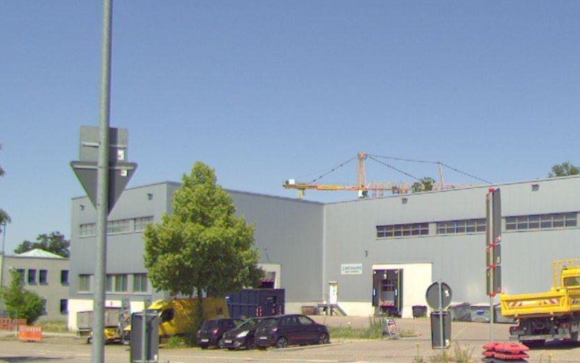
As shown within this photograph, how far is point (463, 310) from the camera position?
180 ft

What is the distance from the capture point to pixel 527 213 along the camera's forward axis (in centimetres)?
5425

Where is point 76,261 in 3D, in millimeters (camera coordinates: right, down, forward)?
(-20987, 7963, 73282)

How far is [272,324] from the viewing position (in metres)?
31.2

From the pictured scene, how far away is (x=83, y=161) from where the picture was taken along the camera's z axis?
967 centimetres

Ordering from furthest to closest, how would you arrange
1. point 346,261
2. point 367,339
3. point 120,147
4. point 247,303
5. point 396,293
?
point 346,261, point 396,293, point 247,303, point 367,339, point 120,147

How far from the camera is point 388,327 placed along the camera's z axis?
34441mm

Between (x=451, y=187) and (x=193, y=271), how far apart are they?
1185 inches

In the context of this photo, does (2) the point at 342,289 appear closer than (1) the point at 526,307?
No

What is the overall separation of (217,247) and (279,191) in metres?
32.7

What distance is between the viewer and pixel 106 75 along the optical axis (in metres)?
9.69

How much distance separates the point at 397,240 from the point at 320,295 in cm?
1165

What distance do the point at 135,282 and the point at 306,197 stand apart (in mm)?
18391

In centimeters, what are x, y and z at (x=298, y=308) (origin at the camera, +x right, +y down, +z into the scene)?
(92, 1228, 6944)

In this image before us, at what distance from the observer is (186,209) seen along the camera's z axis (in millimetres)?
37650

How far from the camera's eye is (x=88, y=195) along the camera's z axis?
964cm

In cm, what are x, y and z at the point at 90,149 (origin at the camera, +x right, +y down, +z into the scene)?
(-253, -37, 965)

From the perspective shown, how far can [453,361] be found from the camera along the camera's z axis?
11.8 m

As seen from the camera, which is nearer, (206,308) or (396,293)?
(206,308)

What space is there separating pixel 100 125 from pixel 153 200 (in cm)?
5419

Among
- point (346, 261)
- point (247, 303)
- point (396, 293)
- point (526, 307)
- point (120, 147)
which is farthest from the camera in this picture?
point (346, 261)

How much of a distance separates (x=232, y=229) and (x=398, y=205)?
31681 mm

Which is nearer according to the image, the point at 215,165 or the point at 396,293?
the point at 215,165
